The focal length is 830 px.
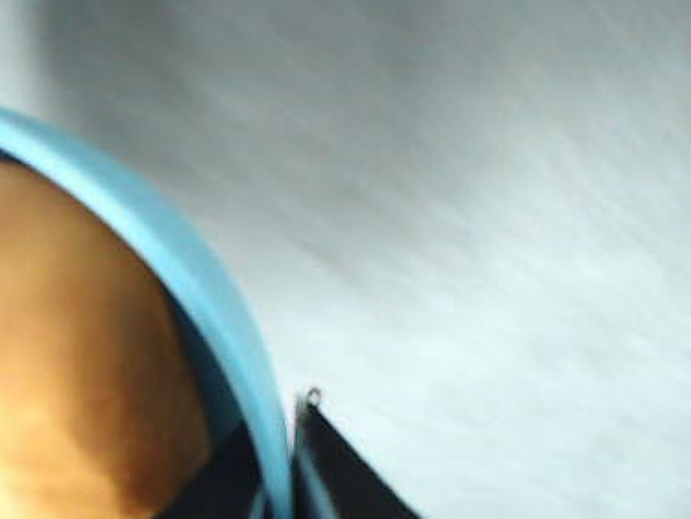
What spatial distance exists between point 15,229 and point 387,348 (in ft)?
0.365

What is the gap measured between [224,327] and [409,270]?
0.325 feet

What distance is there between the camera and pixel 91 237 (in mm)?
115

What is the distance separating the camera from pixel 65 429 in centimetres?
10.6

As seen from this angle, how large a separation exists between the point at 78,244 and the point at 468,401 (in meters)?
0.119

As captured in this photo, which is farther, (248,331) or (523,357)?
(523,357)

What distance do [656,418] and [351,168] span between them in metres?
0.090

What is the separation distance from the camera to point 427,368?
20.3 centimetres

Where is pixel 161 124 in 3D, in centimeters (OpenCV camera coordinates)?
(-4.4, -3.2, 19.6)

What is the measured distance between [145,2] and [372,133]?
5.9 cm

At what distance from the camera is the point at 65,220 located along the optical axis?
0.373ft

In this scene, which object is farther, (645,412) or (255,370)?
(645,412)

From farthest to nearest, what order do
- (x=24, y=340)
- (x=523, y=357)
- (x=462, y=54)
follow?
(x=523, y=357)
(x=462, y=54)
(x=24, y=340)

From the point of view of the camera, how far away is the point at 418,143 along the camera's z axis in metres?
0.184

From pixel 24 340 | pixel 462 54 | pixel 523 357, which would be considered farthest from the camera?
pixel 523 357

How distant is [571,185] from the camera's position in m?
0.181

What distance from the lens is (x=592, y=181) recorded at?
7.06 inches

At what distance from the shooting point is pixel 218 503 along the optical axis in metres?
0.096

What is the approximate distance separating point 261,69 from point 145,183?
0.224 ft

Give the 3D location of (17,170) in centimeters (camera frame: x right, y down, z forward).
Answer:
(-4.7, -1.3, 11.7)

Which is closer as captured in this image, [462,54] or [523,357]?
[462,54]

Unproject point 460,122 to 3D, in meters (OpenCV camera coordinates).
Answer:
(0.025, -0.029, 0.181)

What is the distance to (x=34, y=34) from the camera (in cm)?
19.5
